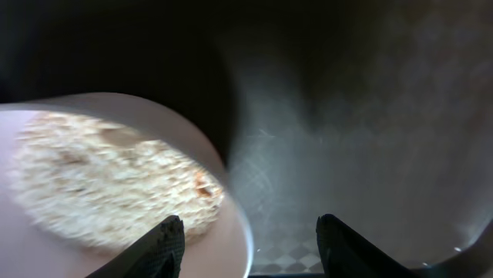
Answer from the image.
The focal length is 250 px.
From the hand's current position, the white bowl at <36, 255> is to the left.
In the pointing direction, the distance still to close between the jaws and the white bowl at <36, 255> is 1.4 cm.
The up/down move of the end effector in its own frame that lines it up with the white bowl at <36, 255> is 3.3 cm down.
